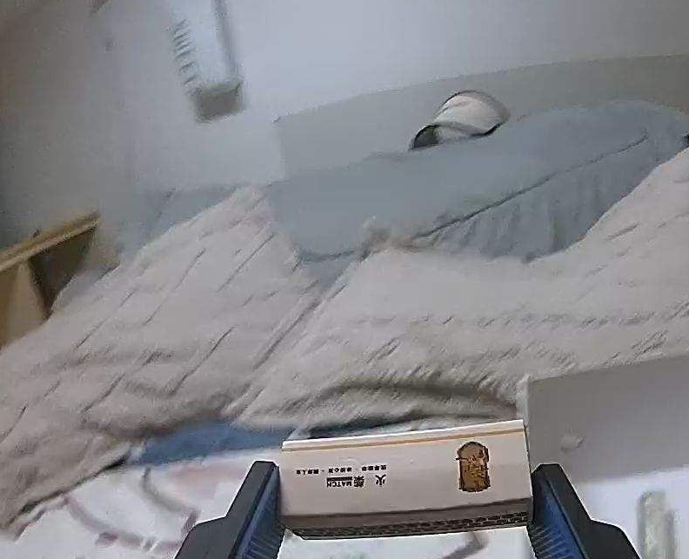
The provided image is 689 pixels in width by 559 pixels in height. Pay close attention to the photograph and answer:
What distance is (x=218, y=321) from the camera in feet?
2.647

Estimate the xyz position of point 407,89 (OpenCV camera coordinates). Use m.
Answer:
(0.137, -0.443, 1.191)

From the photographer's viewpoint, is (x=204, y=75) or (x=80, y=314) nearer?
(x=80, y=314)

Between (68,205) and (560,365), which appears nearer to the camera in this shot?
(560,365)

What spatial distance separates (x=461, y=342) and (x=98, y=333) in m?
0.563

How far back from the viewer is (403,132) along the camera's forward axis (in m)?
1.223

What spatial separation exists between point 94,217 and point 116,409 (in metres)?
0.837

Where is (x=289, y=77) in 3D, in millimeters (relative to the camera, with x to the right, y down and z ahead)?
(-140, -482, 1217)

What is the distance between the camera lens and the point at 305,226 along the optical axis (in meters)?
0.956

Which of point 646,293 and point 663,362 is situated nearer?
point 663,362

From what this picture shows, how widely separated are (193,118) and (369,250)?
0.657 metres

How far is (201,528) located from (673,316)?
479 mm

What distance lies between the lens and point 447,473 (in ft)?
0.336

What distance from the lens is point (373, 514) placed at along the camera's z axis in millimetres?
102

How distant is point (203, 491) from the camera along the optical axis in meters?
0.544

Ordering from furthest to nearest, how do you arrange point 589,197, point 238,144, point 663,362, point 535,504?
point 238,144 > point 589,197 > point 663,362 > point 535,504

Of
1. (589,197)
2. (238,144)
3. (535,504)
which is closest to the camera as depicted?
(535,504)

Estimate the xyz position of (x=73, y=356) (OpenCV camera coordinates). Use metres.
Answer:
(-0.421, 0.107, 0.749)

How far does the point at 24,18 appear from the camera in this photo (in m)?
1.215

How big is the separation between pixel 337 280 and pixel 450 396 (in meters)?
0.400

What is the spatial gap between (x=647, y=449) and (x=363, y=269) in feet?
1.841

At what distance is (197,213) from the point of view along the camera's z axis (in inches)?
38.25

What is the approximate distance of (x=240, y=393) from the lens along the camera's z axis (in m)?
0.712
